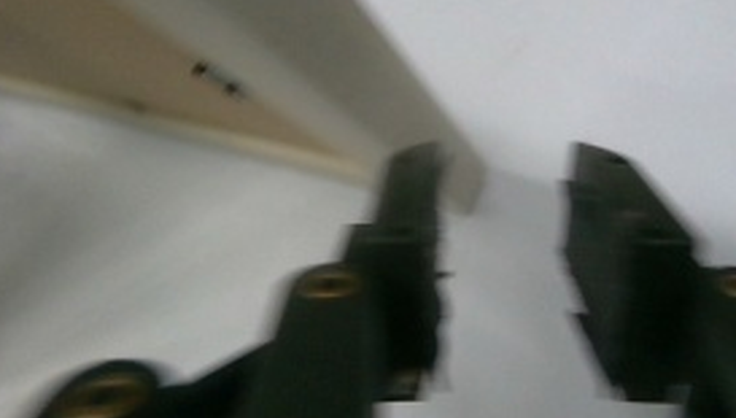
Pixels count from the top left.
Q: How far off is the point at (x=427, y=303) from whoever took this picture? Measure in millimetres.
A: Approximately 79 mm
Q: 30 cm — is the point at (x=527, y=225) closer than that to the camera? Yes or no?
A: Yes
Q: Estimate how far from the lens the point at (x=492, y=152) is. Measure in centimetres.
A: Approximately 19.5 cm
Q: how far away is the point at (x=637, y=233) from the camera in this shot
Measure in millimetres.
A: Approximately 72 mm
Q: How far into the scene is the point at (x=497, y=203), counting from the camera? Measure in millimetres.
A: Approximately 184 mm
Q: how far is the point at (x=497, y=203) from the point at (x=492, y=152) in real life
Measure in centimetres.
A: Approximately 2.1 cm
